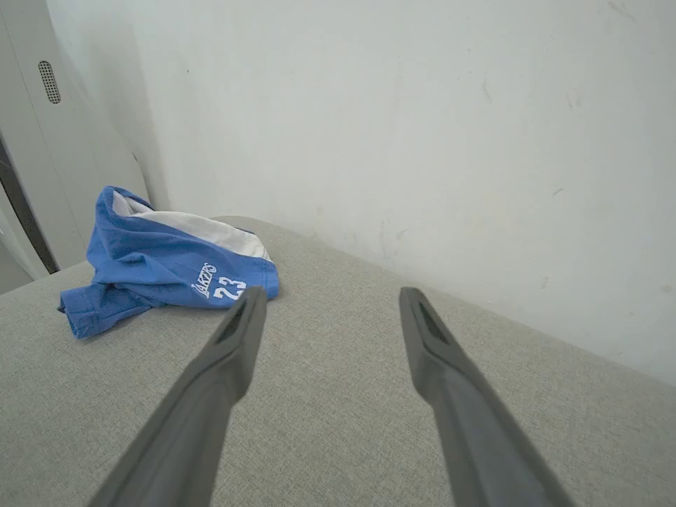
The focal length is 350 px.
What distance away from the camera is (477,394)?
7.1 centimetres

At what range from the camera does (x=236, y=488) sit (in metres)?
0.204

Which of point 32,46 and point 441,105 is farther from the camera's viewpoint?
point 32,46

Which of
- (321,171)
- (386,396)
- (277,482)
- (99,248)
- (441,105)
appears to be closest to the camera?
(277,482)

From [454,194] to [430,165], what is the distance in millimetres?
57

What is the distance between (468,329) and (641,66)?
32.5 centimetres

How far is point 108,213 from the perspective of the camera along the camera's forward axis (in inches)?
13.41

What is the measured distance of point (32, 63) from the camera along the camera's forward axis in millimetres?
725

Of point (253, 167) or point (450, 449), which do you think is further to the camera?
point (253, 167)

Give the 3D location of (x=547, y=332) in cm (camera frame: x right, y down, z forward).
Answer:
(31.4, 11.8, 50.8)

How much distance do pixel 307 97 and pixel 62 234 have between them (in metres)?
0.734

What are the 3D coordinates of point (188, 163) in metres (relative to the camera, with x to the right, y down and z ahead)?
(-0.397, -0.240, 0.936)

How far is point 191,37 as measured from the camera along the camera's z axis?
2.479 ft

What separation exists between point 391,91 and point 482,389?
53.5 centimetres

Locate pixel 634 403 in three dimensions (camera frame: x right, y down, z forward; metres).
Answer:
(0.257, 0.129, 0.282)

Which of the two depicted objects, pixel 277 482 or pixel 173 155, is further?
pixel 173 155

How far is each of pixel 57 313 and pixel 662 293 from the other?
0.703m

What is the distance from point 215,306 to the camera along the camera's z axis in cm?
34.8

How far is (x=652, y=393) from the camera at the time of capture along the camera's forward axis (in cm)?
29.5

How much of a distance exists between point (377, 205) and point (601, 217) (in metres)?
0.323

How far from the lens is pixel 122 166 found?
39.32 inches

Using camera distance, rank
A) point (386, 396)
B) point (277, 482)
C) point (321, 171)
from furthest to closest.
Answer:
point (321, 171) → point (386, 396) → point (277, 482)

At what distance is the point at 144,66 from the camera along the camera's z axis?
89.9cm
